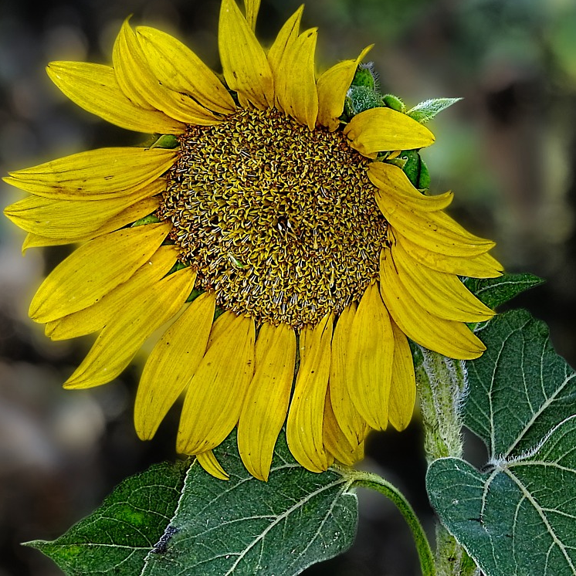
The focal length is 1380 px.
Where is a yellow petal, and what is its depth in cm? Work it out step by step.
Location: (94, 173)
Endpoints: (5, 181), (177, 157)
Apparent size = √((177 - 5)² + (181 - 157)²) = 174 px
True size ≈ 5.5 cm
Distance = focal length · true size / apparent size = 1380 · 5.5 / 174 = 43.6 cm
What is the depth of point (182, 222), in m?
0.466
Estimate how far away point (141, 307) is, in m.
0.456
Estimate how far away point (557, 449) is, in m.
0.425
